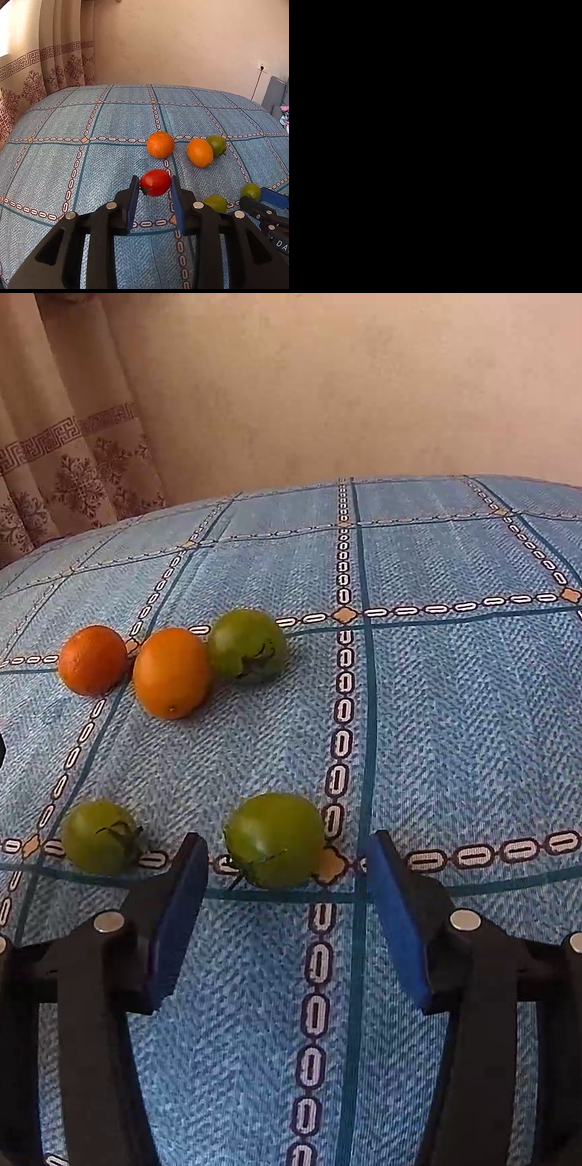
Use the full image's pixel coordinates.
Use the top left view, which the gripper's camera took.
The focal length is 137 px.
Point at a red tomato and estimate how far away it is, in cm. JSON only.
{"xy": [155, 183], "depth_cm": 11.0}
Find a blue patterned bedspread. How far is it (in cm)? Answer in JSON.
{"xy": [66, 156], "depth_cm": 17.3}
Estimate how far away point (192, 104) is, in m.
0.327
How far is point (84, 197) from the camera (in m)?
0.137
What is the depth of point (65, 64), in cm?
50.1
